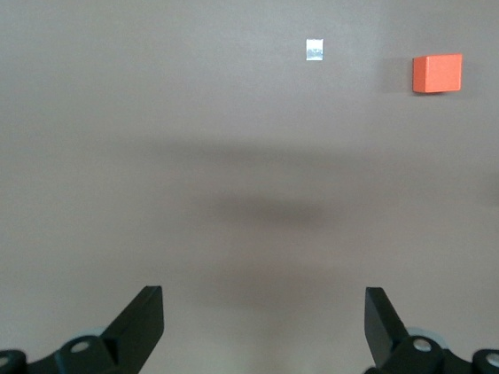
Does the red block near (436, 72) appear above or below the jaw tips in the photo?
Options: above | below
above
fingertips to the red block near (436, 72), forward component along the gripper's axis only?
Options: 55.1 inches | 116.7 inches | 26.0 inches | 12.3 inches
12.3 inches
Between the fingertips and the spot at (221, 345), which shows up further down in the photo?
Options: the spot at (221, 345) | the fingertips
the spot at (221, 345)
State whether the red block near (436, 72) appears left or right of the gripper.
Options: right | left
right
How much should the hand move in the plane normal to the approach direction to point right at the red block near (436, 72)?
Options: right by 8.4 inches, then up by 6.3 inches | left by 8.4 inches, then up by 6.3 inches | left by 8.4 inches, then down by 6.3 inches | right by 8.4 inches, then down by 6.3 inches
right by 8.4 inches, then up by 6.3 inches
